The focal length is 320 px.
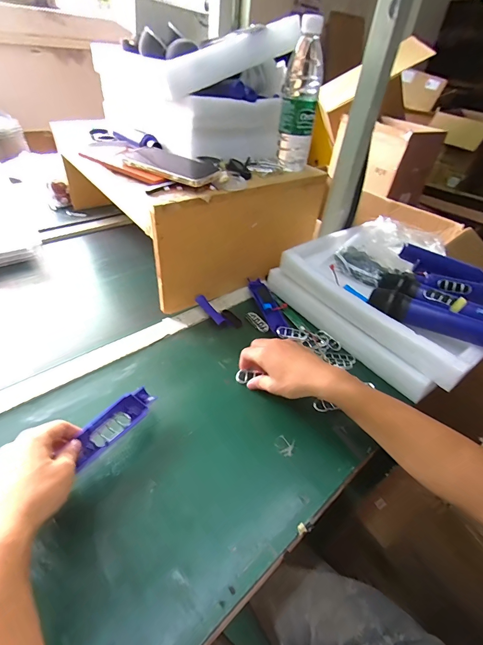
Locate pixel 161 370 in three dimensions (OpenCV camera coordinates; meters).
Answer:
(-0.126, 0.075, 0.512)

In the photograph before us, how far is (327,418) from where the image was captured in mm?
456

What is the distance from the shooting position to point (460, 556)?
511 millimetres

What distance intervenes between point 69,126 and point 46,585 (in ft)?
2.900

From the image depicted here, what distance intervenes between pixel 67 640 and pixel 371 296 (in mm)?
538

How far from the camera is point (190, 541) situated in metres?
0.334

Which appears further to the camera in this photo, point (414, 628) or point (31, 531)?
point (414, 628)

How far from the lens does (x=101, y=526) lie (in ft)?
1.110

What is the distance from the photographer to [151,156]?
67.3 centimetres

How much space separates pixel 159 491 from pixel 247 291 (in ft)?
1.333

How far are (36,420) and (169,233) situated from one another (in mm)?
319

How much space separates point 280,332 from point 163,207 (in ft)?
0.911

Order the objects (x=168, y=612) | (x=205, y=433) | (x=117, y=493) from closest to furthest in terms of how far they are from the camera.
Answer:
(x=168, y=612)
(x=117, y=493)
(x=205, y=433)

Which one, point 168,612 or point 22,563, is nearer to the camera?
point 22,563

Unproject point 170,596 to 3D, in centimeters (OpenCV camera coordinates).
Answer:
(-6.6, 25.4, 30.0)

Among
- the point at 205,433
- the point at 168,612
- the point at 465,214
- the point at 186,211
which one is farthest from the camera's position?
the point at 465,214

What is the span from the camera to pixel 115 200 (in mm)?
584

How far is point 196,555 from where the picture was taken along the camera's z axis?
0.325 m

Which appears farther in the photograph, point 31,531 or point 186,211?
point 186,211

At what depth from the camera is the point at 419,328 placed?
48.9 cm

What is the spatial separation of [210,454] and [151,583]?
5.36 inches

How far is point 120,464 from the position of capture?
390mm

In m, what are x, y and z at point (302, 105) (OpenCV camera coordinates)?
(0.108, -0.384, 0.573)
